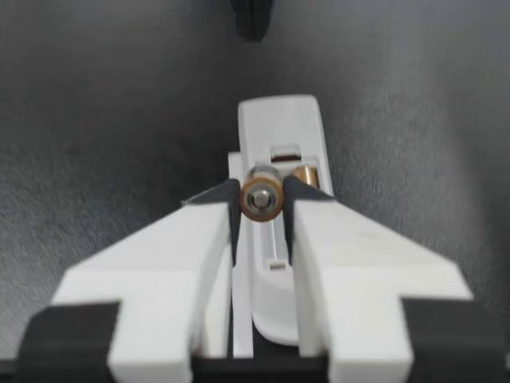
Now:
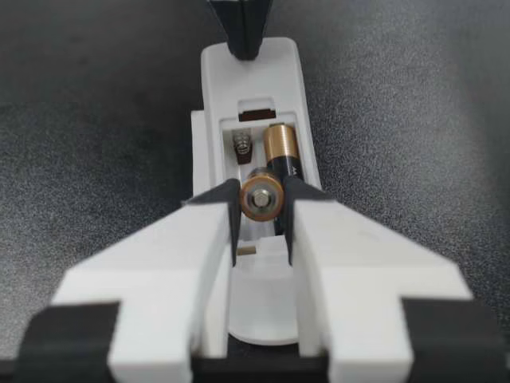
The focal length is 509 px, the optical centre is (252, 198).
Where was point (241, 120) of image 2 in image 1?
[272, 162]
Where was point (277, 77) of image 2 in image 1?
[302, 127]
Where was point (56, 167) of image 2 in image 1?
[116, 197]
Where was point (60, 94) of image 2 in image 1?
[118, 137]
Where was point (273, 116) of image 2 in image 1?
[299, 159]
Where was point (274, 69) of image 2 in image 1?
[300, 121]
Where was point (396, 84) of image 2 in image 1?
[400, 135]
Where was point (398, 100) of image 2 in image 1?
[402, 148]
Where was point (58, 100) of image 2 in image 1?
[117, 142]
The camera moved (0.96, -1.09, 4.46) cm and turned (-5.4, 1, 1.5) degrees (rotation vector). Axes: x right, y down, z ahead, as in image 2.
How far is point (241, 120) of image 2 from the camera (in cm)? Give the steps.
Match in image 1: (272, 162)
Lens distortion: small
Corrected for the turn = (272, 162) rotated by (5.4, -1, -1.5) degrees = (262, 113)
Disparity in x = 262 - 241 = 21 px
Pixels from centre = 262 - 252 = 10 px
Depth = (focal length * move right - pixels from centre * move ahead) / disparity = (509 * 0.96 - 10 * 4.46) / 21 = (488.64 - 44.6) / 21 = 444.04 / 21 = 21.1 cm
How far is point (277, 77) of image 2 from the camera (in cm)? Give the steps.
Match in image 1: (302, 127)
Lens distortion: small
Corrected for the turn = (302, 127) rotated by (5.4, -1, -1.5) degrees = (291, 76)
Disparity in x = 291 - 277 = 14 px
Pixels from centre = 291 - 252 = 39 px
Depth = (focal length * move right - pixels from centre * move ahead) / disparity = (509 * 0.96 - 39 * 4.46) / 14 = (488.64 - 173.94) / 14 = 314.7 / 14 = 22.5 cm
